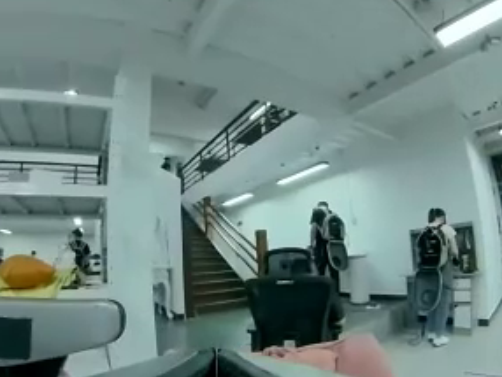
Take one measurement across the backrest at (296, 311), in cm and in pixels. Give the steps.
Actual size ≈ 46.3 cm
Endpoints: (251, 311), (329, 311)
Size in the image = 329 - 251 = 78 px
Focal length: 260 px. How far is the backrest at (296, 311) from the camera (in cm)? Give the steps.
Distance = focal length × actual size / size in the image = 260 × 46.3 / 78 = 154.3 cm
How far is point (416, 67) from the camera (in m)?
2.12
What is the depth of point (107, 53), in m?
1.78
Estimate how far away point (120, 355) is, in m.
1.35
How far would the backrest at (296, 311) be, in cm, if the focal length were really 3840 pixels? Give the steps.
Distance = focal length × actual size / size in the image = 3840 × 46.3 / 78 = 2279.4 cm
